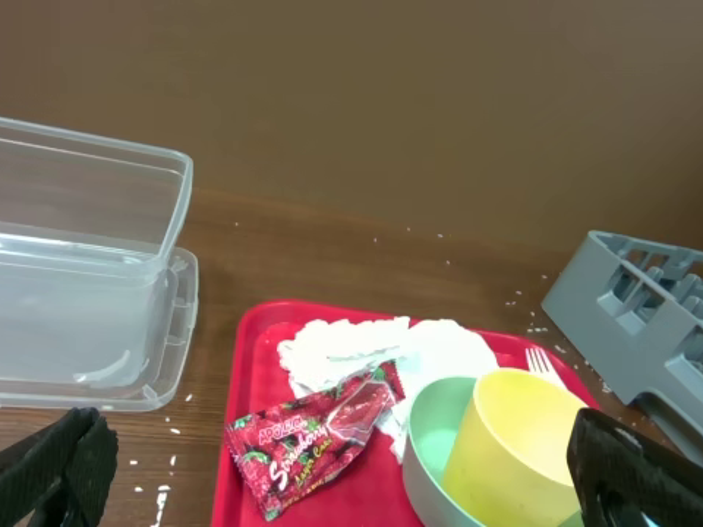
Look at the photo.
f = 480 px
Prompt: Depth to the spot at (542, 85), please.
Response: Approx. 60.4 centimeters.

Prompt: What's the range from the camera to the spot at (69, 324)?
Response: Approx. 26.4 centimeters.

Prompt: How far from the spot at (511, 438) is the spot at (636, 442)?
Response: Approx. 21.8 centimeters.

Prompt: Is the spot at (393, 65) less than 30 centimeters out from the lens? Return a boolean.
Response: False

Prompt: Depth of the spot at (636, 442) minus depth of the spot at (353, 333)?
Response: Approx. -30.3 centimeters.

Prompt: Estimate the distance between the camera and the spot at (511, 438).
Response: Approx. 27.6 centimeters.

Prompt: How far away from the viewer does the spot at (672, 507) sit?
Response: Approx. 6.6 centimeters.

